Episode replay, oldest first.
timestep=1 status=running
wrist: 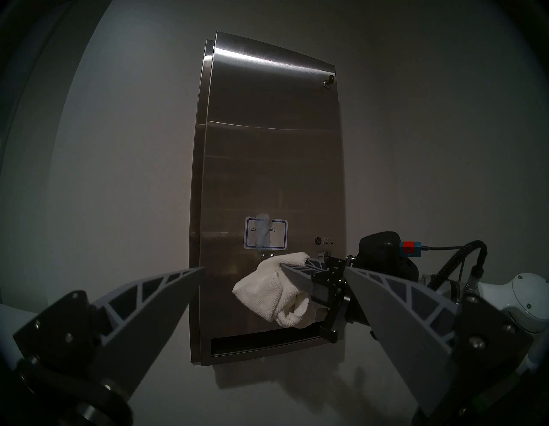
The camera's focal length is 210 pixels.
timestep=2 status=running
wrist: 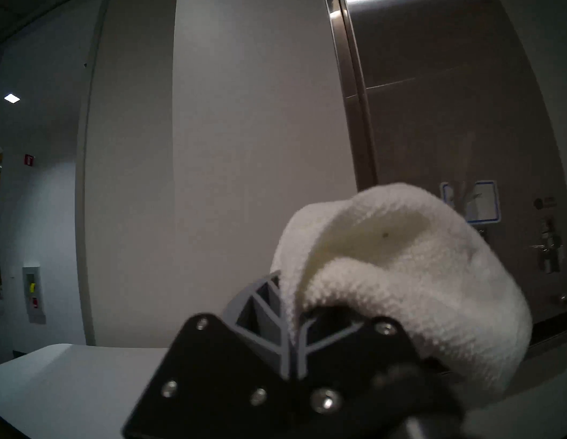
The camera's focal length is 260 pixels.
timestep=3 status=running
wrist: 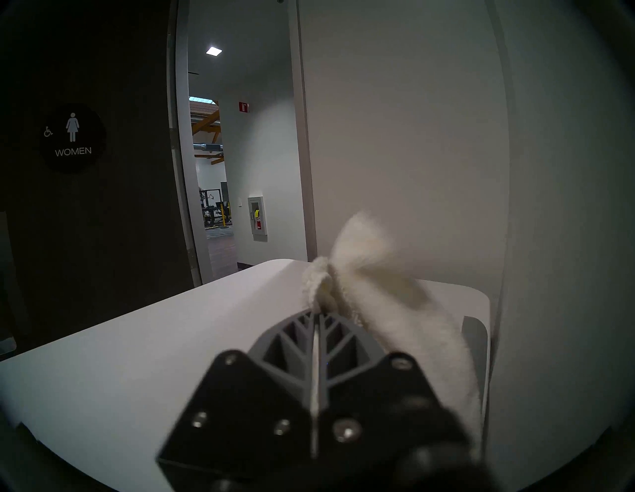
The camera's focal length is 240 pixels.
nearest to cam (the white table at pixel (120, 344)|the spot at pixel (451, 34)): The white table at pixel (120, 344)
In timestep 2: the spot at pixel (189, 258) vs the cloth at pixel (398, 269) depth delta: 12 inches
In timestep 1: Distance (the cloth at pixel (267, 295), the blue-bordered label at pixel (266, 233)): 5 inches
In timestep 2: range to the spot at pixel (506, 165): 12 inches
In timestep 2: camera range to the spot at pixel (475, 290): 3 inches
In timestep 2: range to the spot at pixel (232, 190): 15 inches
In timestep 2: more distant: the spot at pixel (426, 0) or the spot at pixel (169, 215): The spot at pixel (169, 215)
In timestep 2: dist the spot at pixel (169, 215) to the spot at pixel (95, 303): 14 inches
